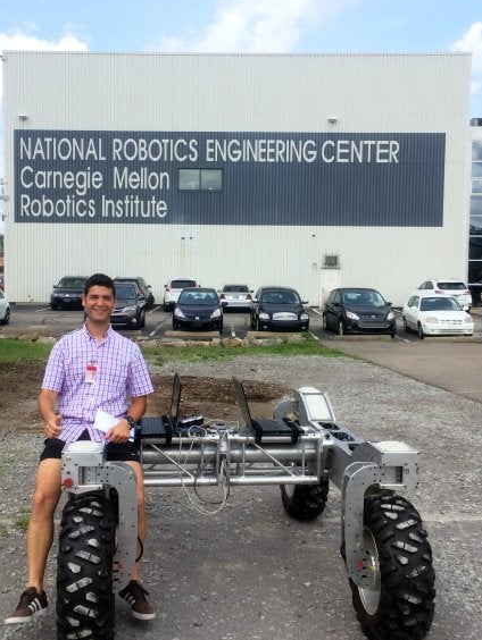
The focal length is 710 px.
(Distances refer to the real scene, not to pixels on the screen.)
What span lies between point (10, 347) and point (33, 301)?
22.9 metres

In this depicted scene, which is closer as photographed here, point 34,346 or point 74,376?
point 74,376

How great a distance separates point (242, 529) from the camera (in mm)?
5070

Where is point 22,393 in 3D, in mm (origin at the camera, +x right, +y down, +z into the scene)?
(-3265, 1092, 10526)

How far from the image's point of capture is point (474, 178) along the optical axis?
128ft

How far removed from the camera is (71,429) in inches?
152

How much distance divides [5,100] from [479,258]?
27172 mm

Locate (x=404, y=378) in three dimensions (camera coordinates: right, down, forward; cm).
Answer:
(297, 106, 1311)

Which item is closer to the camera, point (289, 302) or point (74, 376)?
point (74, 376)

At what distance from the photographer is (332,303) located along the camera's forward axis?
25105 mm

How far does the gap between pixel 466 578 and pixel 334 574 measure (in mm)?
777

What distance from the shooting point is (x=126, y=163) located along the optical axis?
3814cm

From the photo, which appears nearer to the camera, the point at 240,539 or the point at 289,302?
the point at 240,539

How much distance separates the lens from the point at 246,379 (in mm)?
12705

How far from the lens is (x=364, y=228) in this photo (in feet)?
127

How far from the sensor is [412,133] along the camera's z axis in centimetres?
3840

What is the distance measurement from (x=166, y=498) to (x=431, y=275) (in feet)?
115

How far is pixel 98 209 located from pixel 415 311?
20.4 metres

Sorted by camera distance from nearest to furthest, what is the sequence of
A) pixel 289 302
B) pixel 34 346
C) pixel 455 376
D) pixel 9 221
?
pixel 455 376
pixel 34 346
pixel 289 302
pixel 9 221

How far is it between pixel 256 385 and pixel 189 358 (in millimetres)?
4284

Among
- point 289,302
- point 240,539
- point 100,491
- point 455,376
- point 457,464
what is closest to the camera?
point 100,491

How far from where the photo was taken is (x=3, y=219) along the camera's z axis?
125ft

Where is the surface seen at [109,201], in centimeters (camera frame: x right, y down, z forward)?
(-712, -644, 3826)
